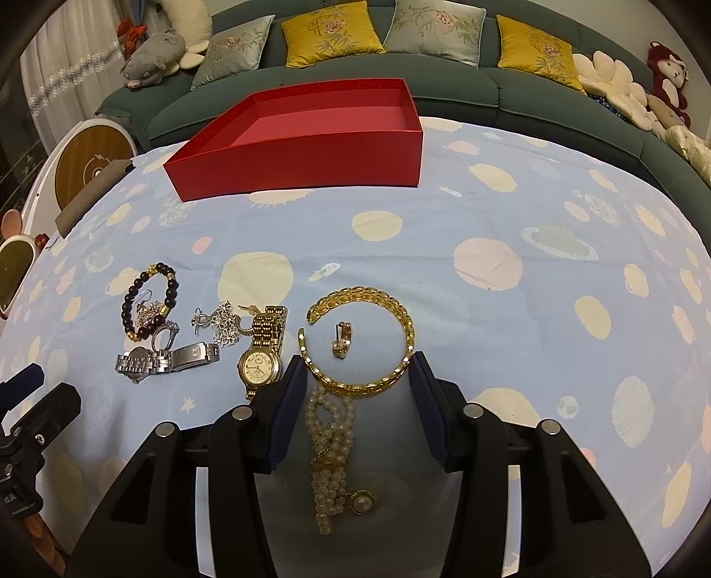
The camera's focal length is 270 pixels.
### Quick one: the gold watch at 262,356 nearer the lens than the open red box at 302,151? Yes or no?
yes

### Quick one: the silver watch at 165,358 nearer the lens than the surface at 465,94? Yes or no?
yes

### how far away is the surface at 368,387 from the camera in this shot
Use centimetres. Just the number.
11.9

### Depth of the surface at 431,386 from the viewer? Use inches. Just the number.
3.5

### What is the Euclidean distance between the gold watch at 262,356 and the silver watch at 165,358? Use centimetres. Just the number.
6.9

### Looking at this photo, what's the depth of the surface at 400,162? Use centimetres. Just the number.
19.3

